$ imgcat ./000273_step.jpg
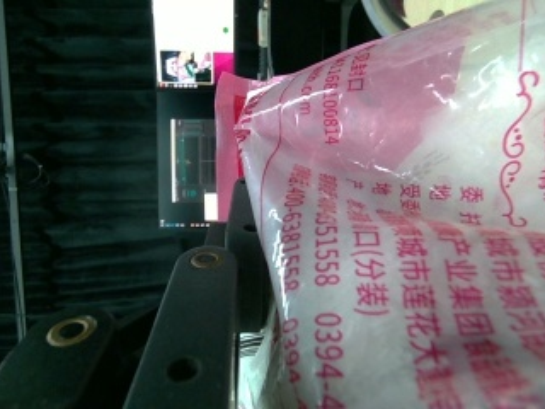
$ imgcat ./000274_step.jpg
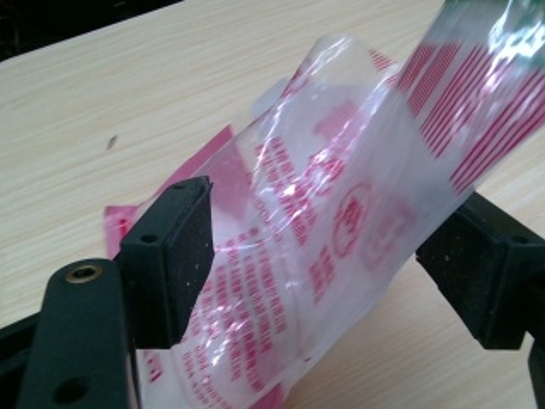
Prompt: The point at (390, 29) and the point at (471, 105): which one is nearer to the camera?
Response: the point at (471, 105)

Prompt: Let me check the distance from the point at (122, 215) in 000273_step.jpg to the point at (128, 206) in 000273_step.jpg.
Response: 0.06 meters

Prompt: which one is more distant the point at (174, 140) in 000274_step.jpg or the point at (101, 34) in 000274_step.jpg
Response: the point at (101, 34) in 000274_step.jpg

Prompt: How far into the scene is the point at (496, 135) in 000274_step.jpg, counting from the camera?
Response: 0.06 meters

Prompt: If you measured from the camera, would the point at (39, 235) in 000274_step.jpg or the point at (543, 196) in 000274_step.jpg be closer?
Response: the point at (543, 196) in 000274_step.jpg

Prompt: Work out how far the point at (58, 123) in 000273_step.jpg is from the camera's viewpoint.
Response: 2.03 meters

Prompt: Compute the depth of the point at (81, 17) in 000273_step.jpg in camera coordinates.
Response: 1.98 meters

